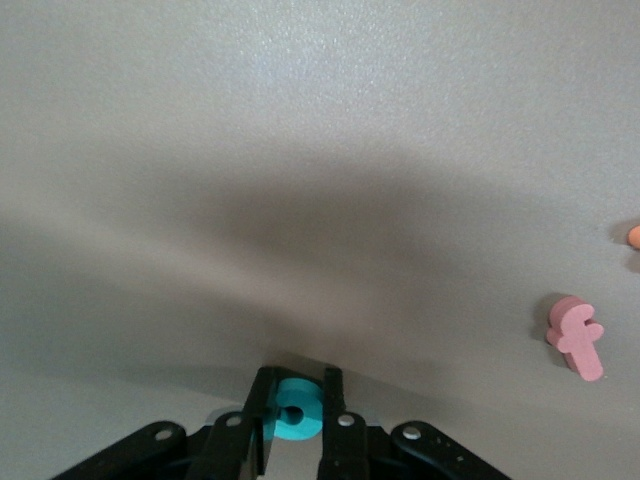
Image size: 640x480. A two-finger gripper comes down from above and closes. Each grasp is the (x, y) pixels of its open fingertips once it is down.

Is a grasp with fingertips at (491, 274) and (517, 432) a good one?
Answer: No

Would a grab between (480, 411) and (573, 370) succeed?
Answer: No

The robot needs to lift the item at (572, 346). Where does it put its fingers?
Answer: [[526, 361], [625, 314]]

